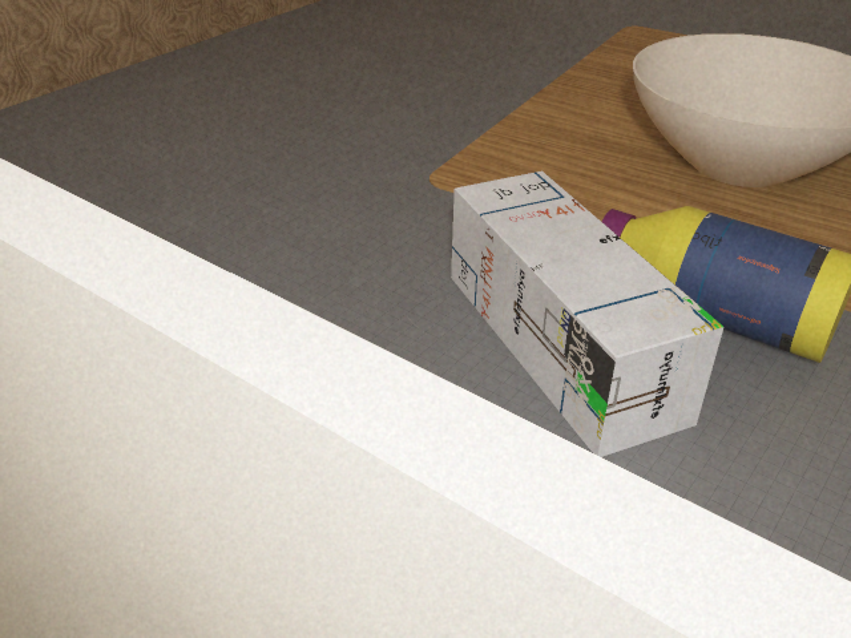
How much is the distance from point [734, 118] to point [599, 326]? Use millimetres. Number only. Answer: 368
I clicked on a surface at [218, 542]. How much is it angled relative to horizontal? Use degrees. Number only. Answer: 90
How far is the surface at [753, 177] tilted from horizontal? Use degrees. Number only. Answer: 43
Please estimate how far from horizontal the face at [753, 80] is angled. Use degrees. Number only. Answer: 52
